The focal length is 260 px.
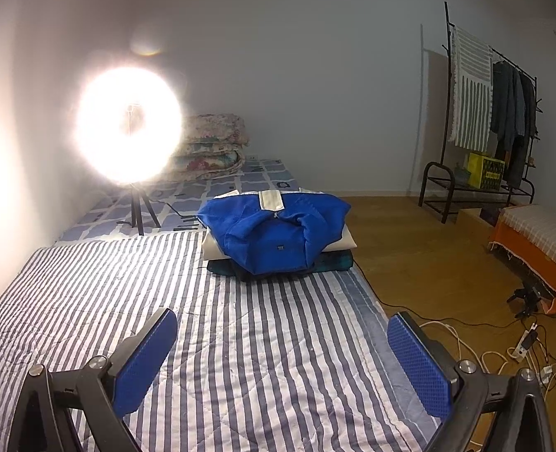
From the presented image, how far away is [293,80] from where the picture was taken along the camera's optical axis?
5.242 feet

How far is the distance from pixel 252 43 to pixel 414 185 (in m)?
1.788

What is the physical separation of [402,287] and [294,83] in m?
1.484

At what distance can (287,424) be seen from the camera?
25.4 cm

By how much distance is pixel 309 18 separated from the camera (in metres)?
1.388

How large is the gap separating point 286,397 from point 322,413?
5.5 centimetres

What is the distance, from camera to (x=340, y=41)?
4.868ft

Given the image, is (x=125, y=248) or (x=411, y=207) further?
(x=411, y=207)

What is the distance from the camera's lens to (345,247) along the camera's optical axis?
0.512 meters

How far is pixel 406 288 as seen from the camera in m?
0.977

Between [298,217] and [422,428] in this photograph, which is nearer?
[422,428]

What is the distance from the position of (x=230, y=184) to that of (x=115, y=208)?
1.786 feet

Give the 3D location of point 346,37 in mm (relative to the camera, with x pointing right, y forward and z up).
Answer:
(503, 1467, 1416)

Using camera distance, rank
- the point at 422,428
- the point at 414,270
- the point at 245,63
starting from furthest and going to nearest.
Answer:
the point at 245,63 → the point at 414,270 → the point at 422,428

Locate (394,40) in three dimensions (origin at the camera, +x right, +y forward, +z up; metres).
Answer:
(0.923, 1.473, 1.492)

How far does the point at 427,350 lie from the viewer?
0.249ft

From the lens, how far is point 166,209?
905 millimetres

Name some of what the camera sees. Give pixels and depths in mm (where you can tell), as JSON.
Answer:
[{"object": "clothes rack", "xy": [447, 86]}, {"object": "quilt", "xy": [253, 362], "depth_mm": 350}, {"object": "orange bench", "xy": [547, 245]}]
